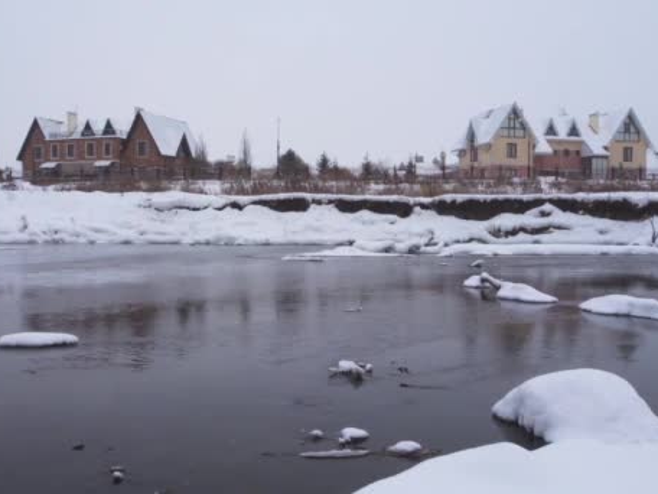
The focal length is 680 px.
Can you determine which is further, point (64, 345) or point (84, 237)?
point (84, 237)

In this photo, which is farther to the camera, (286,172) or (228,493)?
(286,172)

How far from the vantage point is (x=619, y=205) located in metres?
34.7

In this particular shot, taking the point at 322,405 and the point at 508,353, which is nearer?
the point at 322,405

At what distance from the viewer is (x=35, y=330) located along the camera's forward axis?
9.77 metres

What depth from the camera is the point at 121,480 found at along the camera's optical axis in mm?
4553

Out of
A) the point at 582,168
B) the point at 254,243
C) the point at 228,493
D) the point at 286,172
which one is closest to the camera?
the point at 228,493

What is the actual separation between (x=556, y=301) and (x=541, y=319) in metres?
2.24

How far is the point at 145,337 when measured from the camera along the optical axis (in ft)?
31.0

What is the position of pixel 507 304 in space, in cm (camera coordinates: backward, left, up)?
(-1278, -333, -107)

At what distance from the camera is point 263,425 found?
19.0ft

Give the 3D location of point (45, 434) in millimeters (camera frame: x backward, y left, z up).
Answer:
(-5473, 2329, -1535)

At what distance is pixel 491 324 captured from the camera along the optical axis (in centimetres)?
1061

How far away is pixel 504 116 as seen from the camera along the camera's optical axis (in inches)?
2290

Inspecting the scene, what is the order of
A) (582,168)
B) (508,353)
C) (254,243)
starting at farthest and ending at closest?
(582,168) > (254,243) > (508,353)

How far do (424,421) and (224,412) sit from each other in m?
1.80

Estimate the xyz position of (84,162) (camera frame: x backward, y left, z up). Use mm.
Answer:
(-59680, 21857, 7545)

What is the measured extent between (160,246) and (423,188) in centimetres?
1561

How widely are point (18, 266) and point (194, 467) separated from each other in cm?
1754

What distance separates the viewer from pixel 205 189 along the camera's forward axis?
135 feet

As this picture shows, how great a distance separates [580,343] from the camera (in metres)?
9.26

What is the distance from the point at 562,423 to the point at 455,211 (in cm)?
3089

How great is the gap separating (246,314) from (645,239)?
2522cm
